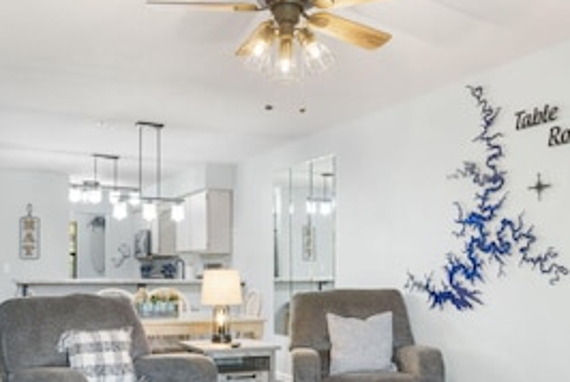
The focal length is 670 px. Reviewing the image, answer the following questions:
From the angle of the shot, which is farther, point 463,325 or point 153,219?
point 153,219

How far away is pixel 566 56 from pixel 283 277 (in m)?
3.85

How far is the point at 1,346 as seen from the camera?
3.50 m

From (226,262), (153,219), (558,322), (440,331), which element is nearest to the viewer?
(558,322)

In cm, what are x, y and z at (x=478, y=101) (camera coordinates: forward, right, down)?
(436, 124, -55)

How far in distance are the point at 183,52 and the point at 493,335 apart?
253 cm

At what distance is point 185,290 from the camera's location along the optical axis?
7.55m

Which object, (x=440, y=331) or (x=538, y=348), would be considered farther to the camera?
(x=440, y=331)

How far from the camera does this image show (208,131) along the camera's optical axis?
20.0 ft

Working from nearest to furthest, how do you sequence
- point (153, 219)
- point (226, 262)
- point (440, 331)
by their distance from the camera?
point (440, 331), point (226, 262), point (153, 219)

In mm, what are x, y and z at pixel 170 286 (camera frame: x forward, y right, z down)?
(7372, -1269, 1075)

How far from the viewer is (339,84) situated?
464 centimetres

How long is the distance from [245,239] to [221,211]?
18.8 inches

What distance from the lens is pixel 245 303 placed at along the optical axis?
20.1 ft

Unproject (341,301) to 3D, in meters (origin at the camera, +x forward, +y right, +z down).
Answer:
(4.56, 0.39, 0.77)

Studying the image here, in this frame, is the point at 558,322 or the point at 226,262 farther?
the point at 226,262

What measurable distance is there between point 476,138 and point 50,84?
2.83 m

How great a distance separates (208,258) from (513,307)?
193 inches

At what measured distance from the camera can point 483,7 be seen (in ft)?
10.8

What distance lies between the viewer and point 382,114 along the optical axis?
533 cm

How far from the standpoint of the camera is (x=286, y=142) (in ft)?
22.0

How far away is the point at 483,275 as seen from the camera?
423 centimetres

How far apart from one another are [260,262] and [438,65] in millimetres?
3574
